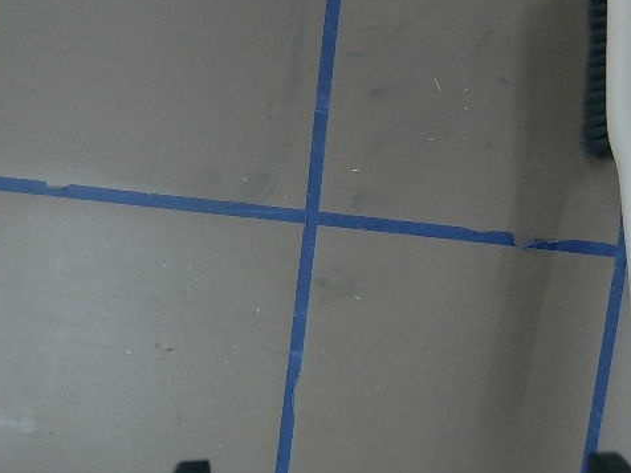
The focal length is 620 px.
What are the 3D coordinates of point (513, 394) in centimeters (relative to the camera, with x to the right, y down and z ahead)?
(15.3, 12.2, 46.5)

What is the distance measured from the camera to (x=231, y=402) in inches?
18.28

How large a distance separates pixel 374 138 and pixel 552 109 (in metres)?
0.133

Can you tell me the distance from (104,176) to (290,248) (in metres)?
0.143

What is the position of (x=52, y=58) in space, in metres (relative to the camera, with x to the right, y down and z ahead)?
(-0.184, -0.124, 0.442)

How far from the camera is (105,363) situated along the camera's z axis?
1.514ft

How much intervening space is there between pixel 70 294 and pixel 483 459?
1.099ft

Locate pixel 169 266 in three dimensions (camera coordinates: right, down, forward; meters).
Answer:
(-0.107, 0.022, 0.456)

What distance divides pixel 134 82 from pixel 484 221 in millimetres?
272

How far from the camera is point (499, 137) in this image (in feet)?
1.470

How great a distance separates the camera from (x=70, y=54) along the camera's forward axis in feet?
1.451

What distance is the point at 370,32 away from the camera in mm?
441

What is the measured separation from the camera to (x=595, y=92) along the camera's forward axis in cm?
43.8

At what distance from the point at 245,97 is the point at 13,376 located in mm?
267

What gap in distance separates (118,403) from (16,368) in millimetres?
78

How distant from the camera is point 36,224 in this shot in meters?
0.453

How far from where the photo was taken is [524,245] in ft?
1.493

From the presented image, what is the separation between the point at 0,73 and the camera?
1.454ft
